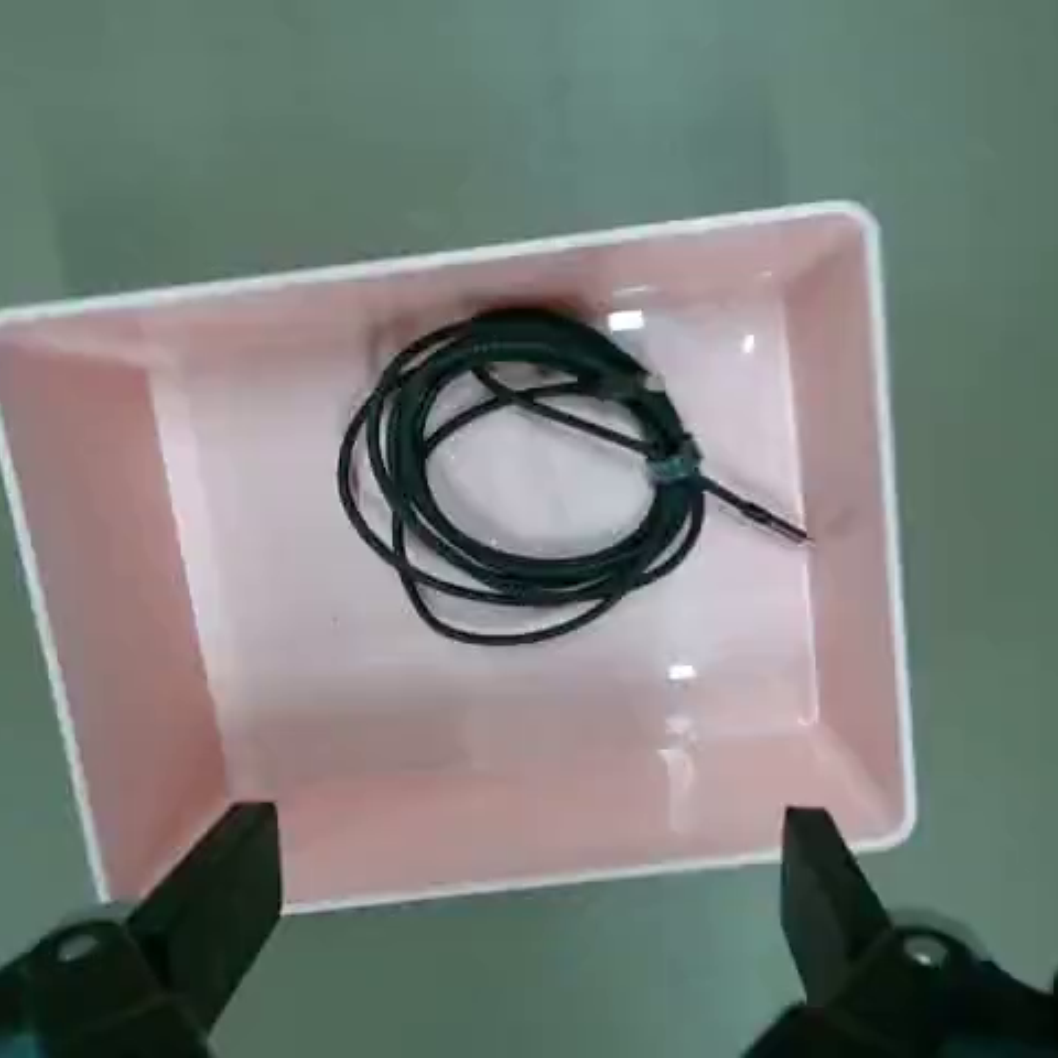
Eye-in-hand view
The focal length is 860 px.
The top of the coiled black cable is 0.023 metres above the table.
